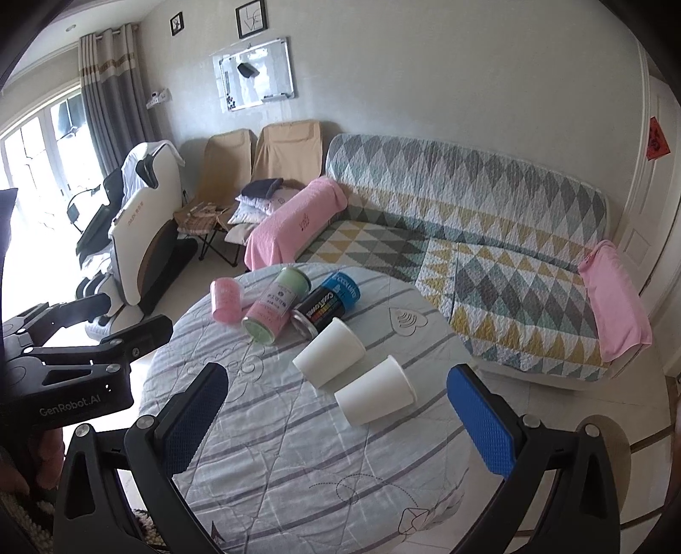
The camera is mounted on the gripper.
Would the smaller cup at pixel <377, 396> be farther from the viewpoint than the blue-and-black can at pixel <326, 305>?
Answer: No.
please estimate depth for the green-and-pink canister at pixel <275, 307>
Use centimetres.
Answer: Approximately 41.8 cm.
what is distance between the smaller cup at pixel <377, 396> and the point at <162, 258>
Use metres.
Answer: Approximately 1.904 m.
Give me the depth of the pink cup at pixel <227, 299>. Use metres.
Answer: Approximately 0.451 m.
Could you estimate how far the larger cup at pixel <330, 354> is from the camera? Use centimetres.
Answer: Approximately 35.3 cm.
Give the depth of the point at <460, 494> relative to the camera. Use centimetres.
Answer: Approximately 24.9 cm.
